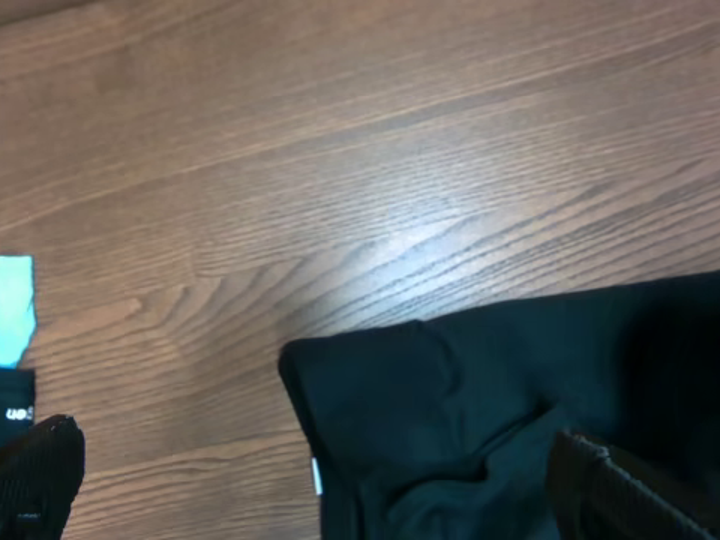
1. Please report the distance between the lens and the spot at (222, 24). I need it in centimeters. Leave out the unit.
39.8
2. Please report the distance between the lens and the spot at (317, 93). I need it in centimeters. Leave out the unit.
39.3
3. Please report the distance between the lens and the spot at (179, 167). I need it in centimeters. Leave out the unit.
38.4
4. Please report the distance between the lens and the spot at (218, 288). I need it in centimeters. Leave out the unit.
37.4
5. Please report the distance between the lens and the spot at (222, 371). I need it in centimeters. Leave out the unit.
36.7
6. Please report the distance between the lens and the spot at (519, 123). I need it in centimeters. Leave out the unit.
39.4
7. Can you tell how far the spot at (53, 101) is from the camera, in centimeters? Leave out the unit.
38.7
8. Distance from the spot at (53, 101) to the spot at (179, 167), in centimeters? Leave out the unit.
12.6
